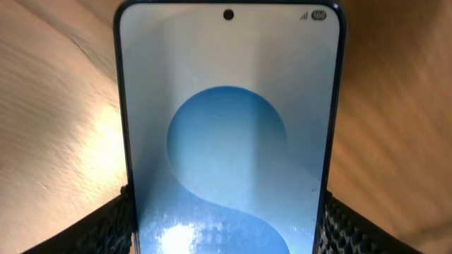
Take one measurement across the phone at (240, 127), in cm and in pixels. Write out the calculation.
True span ≈ 7.3 cm
Opposite edges: (123, 127), (333, 127)
Span in pixels = 333 - 123 = 210 px
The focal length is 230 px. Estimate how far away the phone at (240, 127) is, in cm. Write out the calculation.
Distance from the camera = focal length × true span / span in pixels = 230 × 7.3 / 210 = 8.0 cm
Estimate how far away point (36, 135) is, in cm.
11.4
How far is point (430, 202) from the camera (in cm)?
22.4
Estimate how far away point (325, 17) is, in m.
0.07
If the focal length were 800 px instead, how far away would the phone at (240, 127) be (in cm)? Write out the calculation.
Distance from the camera = focal length × true span / span in pixels = 800 × 7.3 / 210 = 27.8 cm
